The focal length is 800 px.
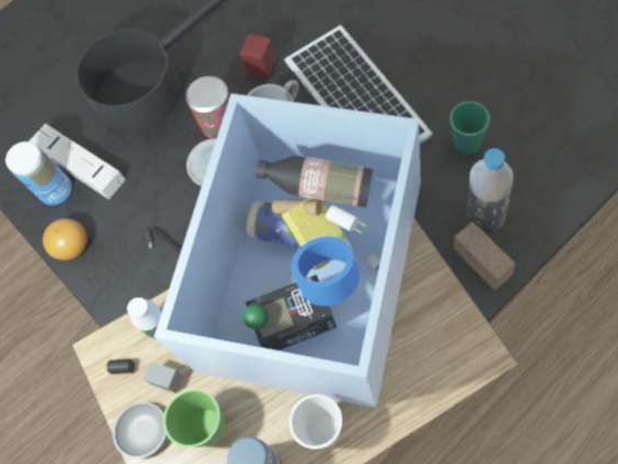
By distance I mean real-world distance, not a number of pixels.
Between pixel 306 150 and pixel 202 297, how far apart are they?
1.009 feet

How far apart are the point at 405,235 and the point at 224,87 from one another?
41.8cm

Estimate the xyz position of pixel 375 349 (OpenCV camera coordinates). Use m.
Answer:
(0.093, 0.165, 1.127)

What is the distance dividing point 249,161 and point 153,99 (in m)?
0.233

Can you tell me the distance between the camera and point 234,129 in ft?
4.202

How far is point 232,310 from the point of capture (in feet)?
4.478

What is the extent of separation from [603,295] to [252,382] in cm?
115.8

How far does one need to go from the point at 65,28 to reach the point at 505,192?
97.4 cm

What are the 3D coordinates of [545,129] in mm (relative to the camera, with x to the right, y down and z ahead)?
(426, -184, 1418)

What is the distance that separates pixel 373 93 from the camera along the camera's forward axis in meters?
1.475

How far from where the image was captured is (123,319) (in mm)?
1390

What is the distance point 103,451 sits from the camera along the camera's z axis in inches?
83.12

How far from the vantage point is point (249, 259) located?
4.584ft

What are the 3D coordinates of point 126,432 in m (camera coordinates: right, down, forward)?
(-0.289, 0.318, 1.309)

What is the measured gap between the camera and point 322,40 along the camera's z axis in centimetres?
153.6

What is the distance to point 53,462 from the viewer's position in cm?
211.9

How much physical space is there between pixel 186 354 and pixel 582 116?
806 millimetres

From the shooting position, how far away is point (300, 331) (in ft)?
4.197
